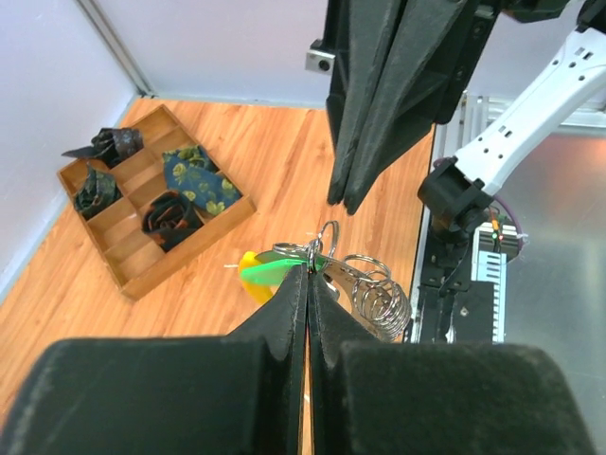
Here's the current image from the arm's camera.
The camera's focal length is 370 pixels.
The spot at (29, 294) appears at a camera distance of 66.9 centimetres.
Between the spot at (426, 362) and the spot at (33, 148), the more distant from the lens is the spot at (33, 148).
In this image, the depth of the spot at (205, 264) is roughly 64.0 centimetres.
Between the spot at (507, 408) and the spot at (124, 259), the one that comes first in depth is the spot at (507, 408).
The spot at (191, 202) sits 63.4 centimetres from the camera.
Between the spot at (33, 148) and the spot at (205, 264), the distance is 42.4 centimetres.
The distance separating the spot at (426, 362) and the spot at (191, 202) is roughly 64.0 centimetres.
